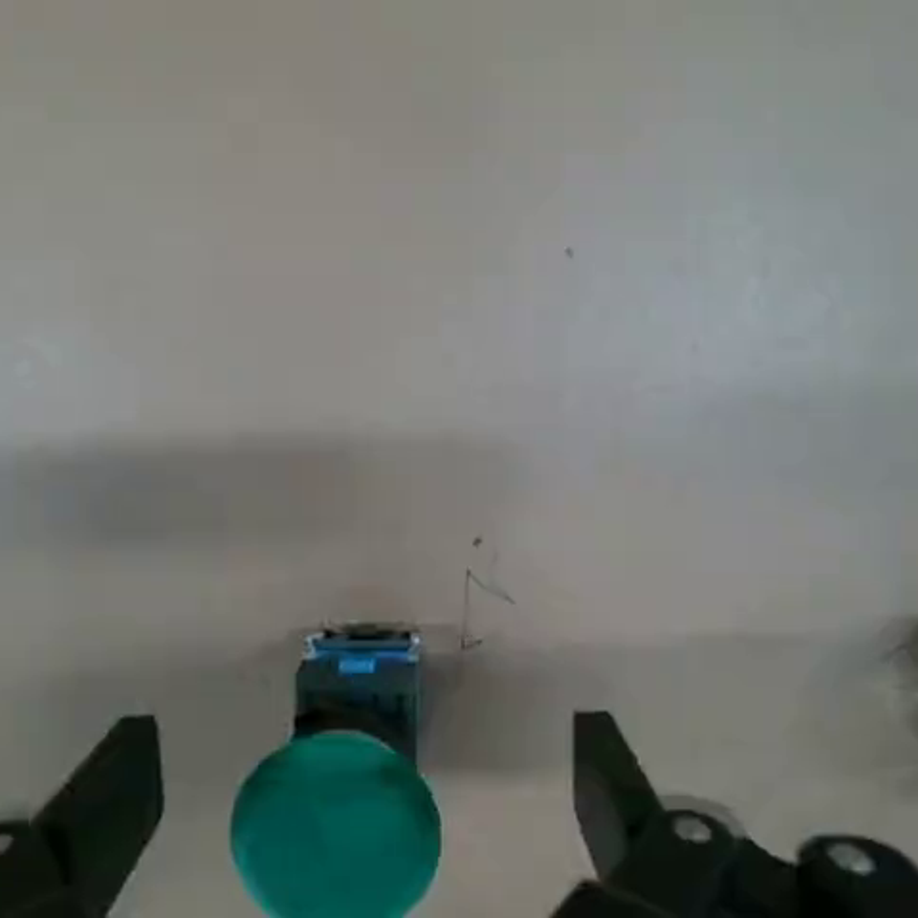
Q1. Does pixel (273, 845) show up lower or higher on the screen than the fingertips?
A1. lower

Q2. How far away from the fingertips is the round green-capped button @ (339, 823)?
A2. 0.031 meters

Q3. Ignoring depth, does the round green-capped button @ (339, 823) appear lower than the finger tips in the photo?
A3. yes

